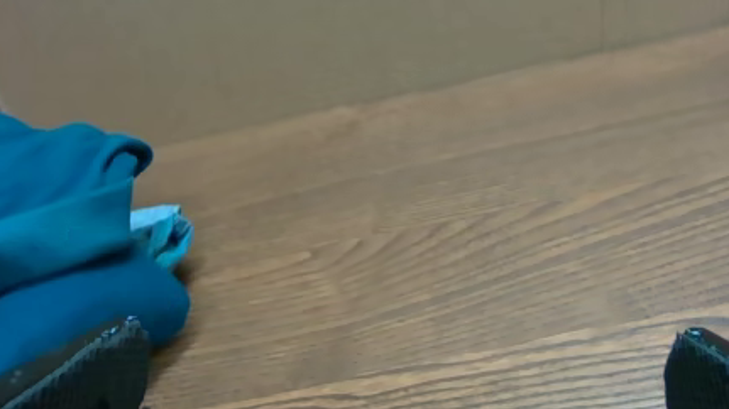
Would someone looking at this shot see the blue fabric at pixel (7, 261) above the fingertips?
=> Yes.
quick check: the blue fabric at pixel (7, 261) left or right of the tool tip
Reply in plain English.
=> Going by the photo, left.
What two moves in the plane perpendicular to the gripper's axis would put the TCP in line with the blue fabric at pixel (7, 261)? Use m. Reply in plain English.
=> To line the gripper up with the blue fabric at pixel (7, 261) in its own frame, it should move 0.194 m left and 0.089 m down.
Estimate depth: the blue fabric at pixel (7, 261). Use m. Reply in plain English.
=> The camera is 0.260 m from the blue fabric at pixel (7, 261).
